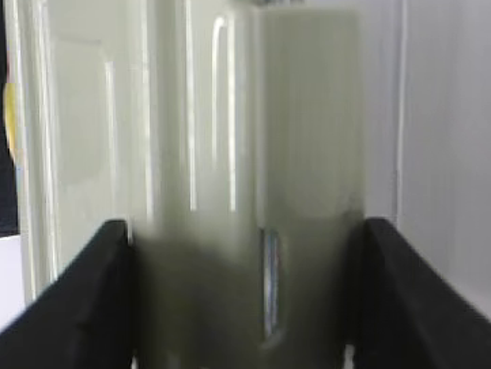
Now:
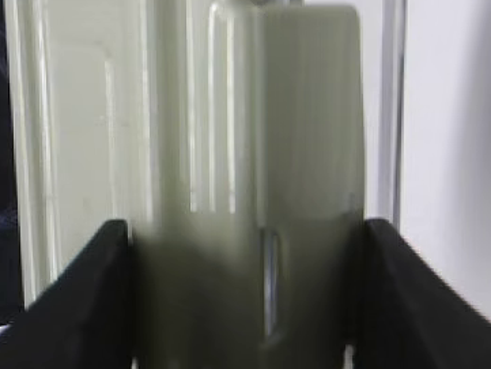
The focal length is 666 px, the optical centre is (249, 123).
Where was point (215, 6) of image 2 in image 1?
moved
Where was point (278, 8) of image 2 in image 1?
moved
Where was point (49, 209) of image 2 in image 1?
moved
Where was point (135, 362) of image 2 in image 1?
on the gripper
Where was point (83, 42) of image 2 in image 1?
moved
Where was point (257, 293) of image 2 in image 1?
moved
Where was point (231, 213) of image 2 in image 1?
moved
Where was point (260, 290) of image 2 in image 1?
moved
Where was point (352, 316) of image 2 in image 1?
on the gripper
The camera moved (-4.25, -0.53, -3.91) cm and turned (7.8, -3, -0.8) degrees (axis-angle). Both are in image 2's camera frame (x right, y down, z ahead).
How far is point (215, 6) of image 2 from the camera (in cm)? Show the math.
Same point in image 1: it moved, so can't triangulate
Depth by eye: about 9.1 cm
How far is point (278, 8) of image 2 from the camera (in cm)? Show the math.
Same point in image 1: it moved, so can't triangulate
Depth by eye: about 8.8 cm
